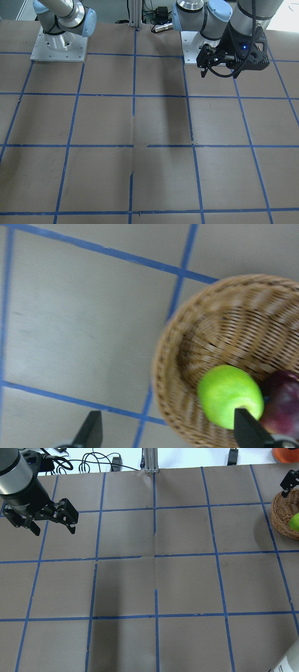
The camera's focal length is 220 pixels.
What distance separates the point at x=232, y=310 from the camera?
30.4 cm

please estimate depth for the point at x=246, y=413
13.5 cm

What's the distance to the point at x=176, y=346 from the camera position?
30.8 cm

